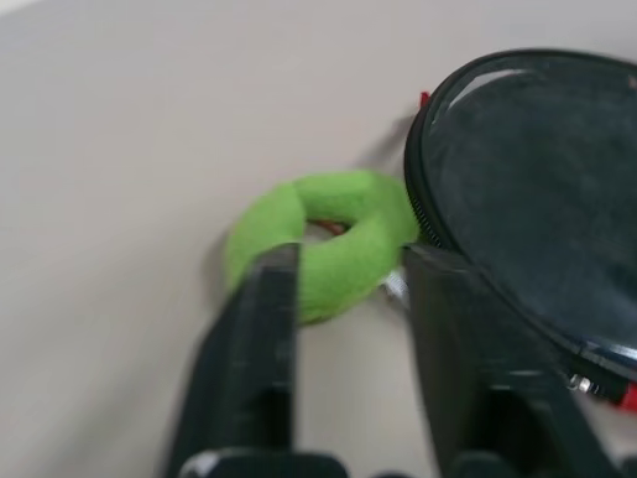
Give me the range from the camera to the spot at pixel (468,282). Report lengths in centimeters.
8.2 cm
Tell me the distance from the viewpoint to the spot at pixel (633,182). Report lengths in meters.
0.186 m
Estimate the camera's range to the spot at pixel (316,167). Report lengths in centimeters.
19.6 cm
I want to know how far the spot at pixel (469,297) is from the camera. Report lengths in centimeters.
7.7 cm
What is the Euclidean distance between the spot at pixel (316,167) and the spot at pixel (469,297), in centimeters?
12.7 cm
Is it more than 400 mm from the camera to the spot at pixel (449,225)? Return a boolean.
false
